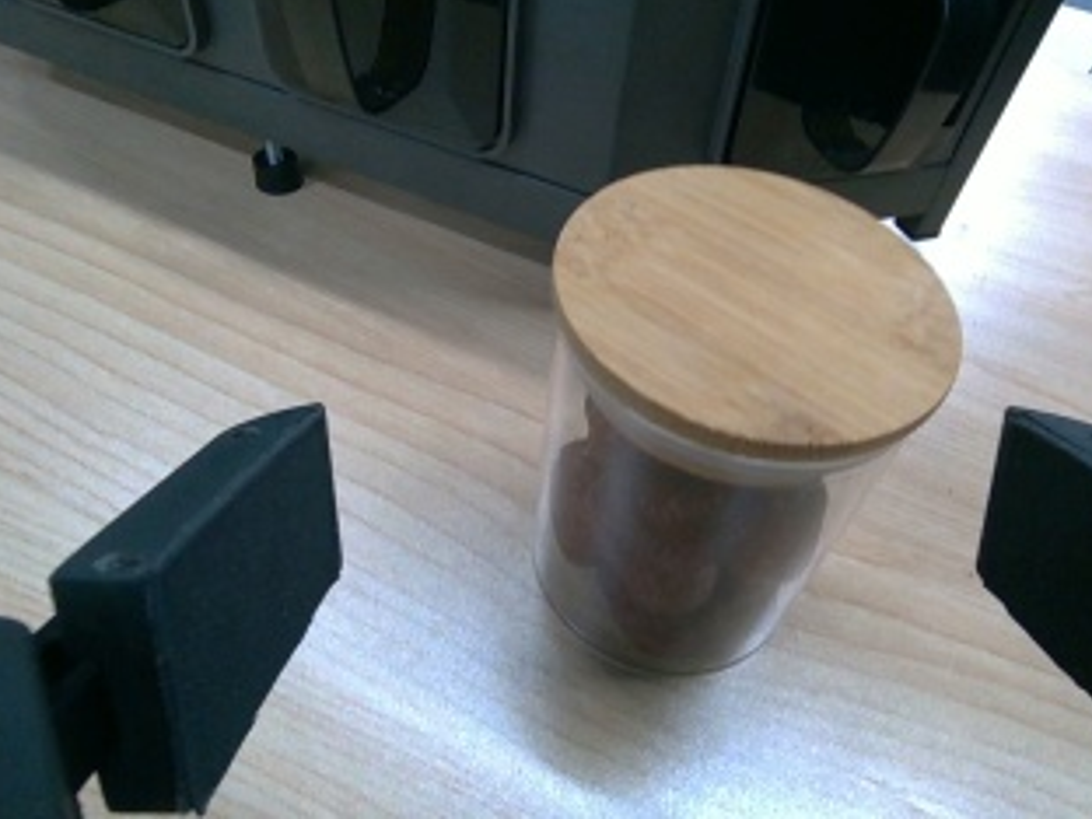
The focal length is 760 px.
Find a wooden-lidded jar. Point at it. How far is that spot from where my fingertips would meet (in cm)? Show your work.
Where the fingertips would meet: at (649, 456), depth ≈ 11.2 cm
Wooden-lidded jar: at (757, 351), depth ≈ 11.4 cm
Forward = object depth - fingertip depth = 11.4 - 11.2 = 0.2 cm
Right of the fingertips ≈ 1.6 cm
Down from the fingertips ≈ -1.5 cm
Total distance = sqrt(forward^2 + right^2 + down^2) = sqrt(0.2^2 + 1.6^2 + (-1.5)^2) = 2.2 cm
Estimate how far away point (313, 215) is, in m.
0.261
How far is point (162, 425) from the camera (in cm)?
19.9
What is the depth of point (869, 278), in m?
0.128
